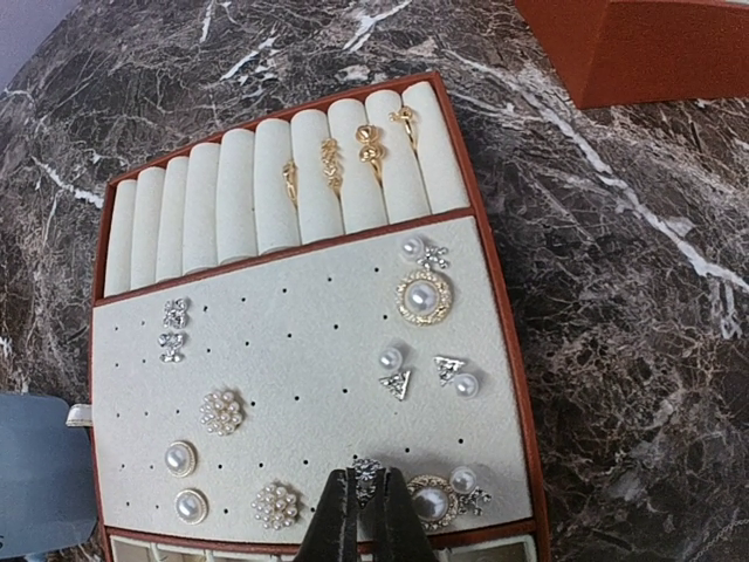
In the camera's image, would moving the round gold-rimmed pearl stud at (425, 293) straight to the right head it toward the knobbly pearl cluster stud at (222, 416)? Answer in JSON.
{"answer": "no"}

If you extend the line from the round gold-rimmed pearl stud at (425, 293) through the knobbly pearl cluster stud at (222, 416) beyond the knobbly pearl cluster stud at (222, 416), does it keep heading left or right horizontally? Answer in JSON.
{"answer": "left"}

If the photo is cropped starting at the lower edge, would the round gold-rimmed pearl stud at (425, 293) be removed before the knobbly pearl cluster stud at (222, 416)? Answer in JSON.
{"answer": "no"}

To drag a selection box from the center of the round gold-rimmed pearl stud at (425, 293) to the center of the knobbly pearl cluster stud at (222, 416) in top-origin pixel coordinates, would the y displacement be positive or negative? Answer in JSON.
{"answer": "positive"}

